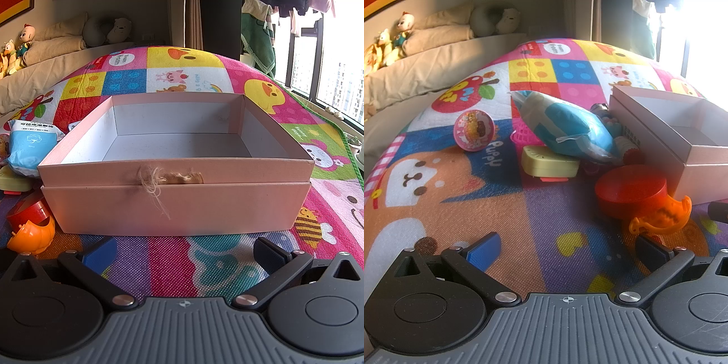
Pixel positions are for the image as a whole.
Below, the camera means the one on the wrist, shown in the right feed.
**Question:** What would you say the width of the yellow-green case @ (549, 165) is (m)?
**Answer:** Close to 0.028 m.

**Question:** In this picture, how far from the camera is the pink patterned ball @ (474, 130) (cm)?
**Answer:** Looks like 24.5 cm.

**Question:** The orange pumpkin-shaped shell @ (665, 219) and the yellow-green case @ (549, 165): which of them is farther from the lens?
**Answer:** My answer is the yellow-green case.

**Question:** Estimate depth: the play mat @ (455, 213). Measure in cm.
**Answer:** It's roughly 16.9 cm from the lens.

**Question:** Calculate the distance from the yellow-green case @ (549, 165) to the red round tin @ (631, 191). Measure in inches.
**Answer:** approx 3.0 in

